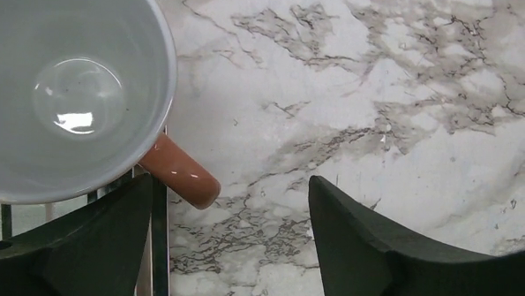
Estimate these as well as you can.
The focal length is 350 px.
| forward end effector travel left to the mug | 4.5 cm |
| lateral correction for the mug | left |
